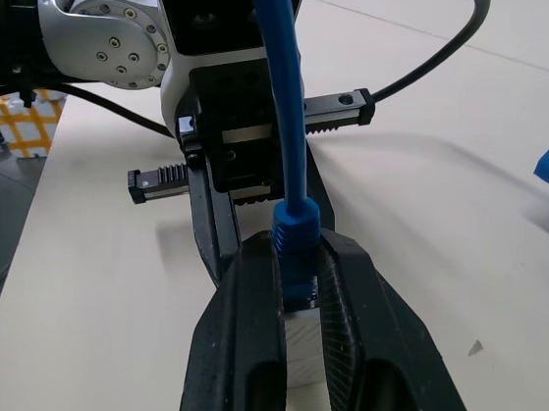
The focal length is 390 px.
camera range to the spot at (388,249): 17.1 cm
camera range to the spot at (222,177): 13.5 cm
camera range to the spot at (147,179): 15.8 cm
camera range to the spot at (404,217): 18.5 cm
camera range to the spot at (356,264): 7.7 cm
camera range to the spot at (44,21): 18.0 cm
